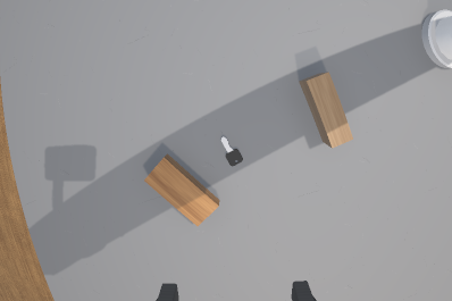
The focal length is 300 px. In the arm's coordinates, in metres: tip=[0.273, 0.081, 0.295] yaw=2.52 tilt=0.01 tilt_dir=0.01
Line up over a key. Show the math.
Key: pixel (232, 153)
Where the gripper would land: (235, 148)
Error right in the image: about -0.005 m
Error up in the image: about -0.006 m
Image right, in the arm's axes = (cos(yaw), sin(yaw)) = (cos(2.52), sin(2.52)) = (-0.813, 0.582)
Image up, in the arm's axes = (-sin(yaw), cos(yaw)) = (-0.582, -0.813)
Move = error right * image right + error up * image up = -0.005 * (-0.813, 0.582) + (-0.006) * (-0.582, -0.813) = (0.008, 0.002) m
Goal = tip + move = (0.273, 0.081) + (0.008, 0.002) = (0.281, 0.083) m
Length of the move = sqrt(0.008^2 + 0.002^2) = 0.008 m
Lined up before the move (within 0.02 m)? 0.008 < 0.02, so yes
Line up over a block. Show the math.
Block: pixel (182, 190)
Where the gripper would land: (235, 148)
Error right in the image: about -0.071 m
Error up in the image: about -0.050 m
Image right, in the arm's axes = (cos(yaw), sin(yaw)) = (cos(2.52), sin(2.52)) = (-0.813, 0.582)
Image up, in the arm's axes = (-sin(yaw), cos(yaw)) = (-0.582, -0.813)
Move = error right * image right + error up * image up = -0.071 * (-0.813, 0.582) + (-0.050) * (-0.582, -0.813) = (0.087, -0.001) m
Goal = tip + move = (0.273, 0.081) + (0.087, -0.001) = (0.360, 0.080) m
Length of the move = sqrt(0.087^2 + (-0.001)^2) = 0.087 m
Lined up before the move (within 0.02 m)? 0.087 >= 0.02, so no
